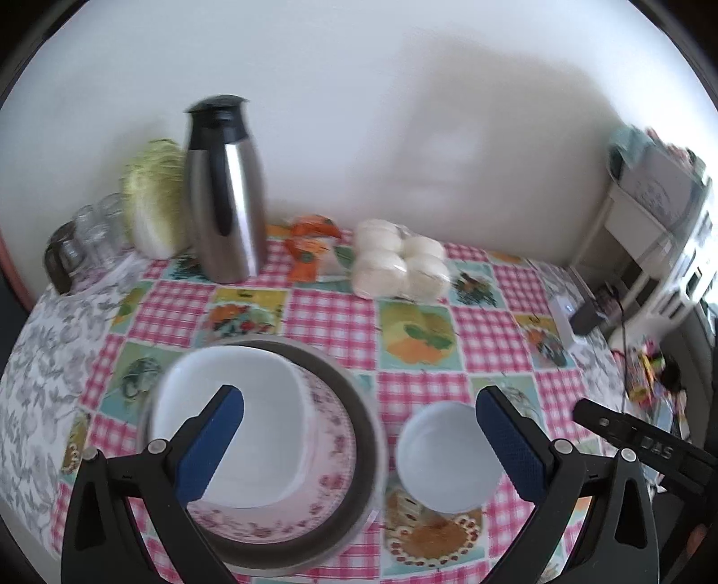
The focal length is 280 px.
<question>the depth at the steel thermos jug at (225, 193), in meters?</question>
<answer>0.256 meters</answer>
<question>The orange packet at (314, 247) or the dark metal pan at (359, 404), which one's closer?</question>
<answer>The dark metal pan</answer>
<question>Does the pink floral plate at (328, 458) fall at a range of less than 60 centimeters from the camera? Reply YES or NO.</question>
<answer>YES</answer>
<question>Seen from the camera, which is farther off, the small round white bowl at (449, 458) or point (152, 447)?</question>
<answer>The small round white bowl at (449, 458)</answer>
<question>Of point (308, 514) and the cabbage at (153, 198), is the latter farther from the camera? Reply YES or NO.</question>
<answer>YES</answer>
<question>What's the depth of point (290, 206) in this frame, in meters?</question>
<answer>0.520 meters</answer>
